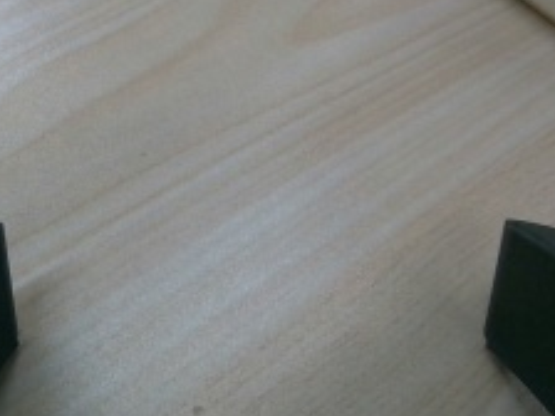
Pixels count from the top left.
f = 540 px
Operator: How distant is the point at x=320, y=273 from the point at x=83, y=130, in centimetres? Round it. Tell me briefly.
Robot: The straight-line distance between the point at x=83, y=130 and the point at x=320, y=273 is 6 centimetres.
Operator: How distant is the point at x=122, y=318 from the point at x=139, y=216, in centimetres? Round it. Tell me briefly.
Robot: The straight-line distance between the point at x=139, y=216 and the point at x=122, y=318 is 2 centimetres.
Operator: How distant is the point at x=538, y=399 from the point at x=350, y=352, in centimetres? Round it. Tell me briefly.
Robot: The straight-line distance between the point at x=350, y=352 and the point at x=538, y=399 is 3 centimetres.
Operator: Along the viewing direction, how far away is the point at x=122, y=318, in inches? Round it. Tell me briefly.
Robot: The point at x=122, y=318 is at a depth of 4 inches.
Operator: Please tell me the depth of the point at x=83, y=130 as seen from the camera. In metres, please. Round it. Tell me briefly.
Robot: The estimated depth of the point at x=83, y=130 from the camera is 0.11 metres.
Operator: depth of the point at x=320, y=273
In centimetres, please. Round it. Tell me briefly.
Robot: In this image, the depth of the point at x=320, y=273 is roughly 11 centimetres.
